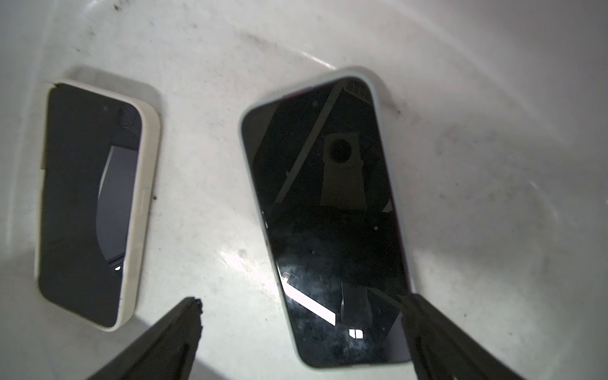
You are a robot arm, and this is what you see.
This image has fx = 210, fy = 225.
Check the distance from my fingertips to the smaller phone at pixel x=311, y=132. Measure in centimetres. 7.9 cm.
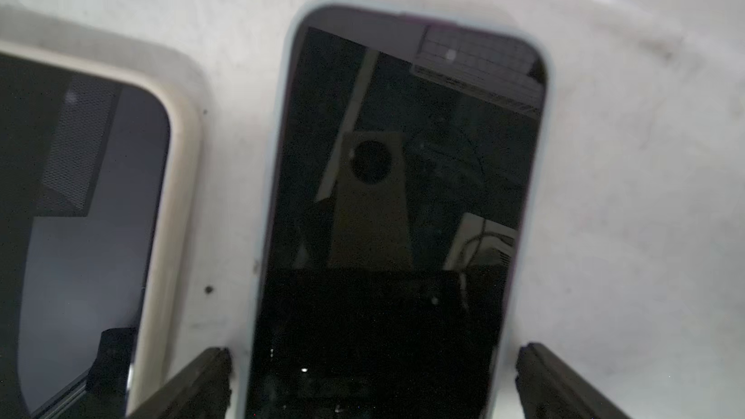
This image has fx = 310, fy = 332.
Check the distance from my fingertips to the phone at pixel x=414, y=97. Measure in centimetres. 7.6 cm.
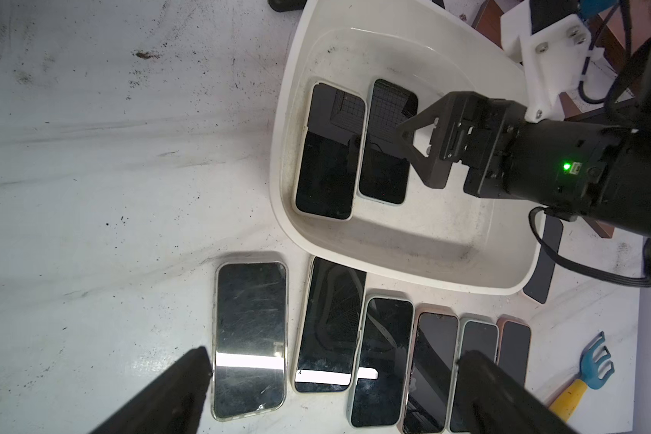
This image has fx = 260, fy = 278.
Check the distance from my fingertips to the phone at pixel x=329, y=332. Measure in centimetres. 22.4 cm.
